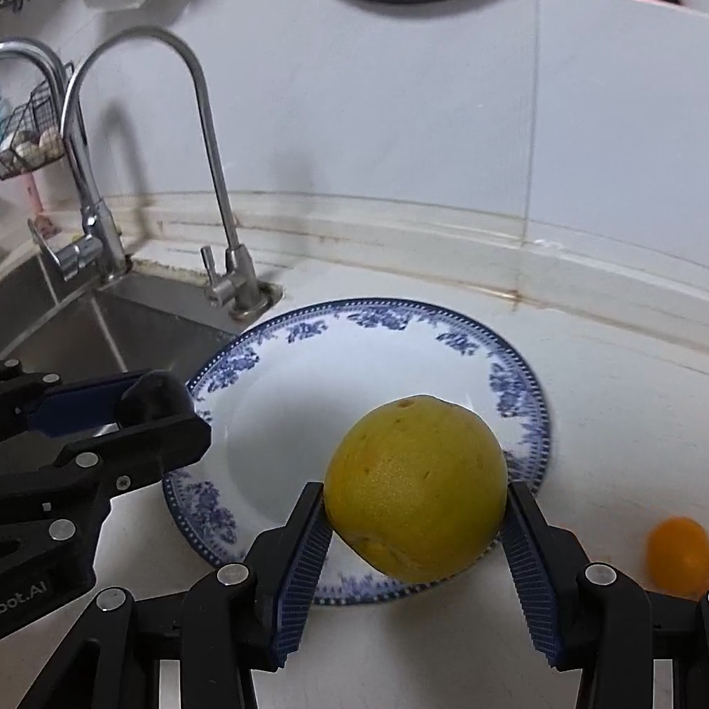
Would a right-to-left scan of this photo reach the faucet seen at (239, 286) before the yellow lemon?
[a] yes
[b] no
b
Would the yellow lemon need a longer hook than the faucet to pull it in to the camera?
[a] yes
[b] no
b
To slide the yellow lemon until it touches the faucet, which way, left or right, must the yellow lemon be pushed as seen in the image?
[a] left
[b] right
a
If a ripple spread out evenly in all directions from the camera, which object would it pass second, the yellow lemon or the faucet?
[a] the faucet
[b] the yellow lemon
a
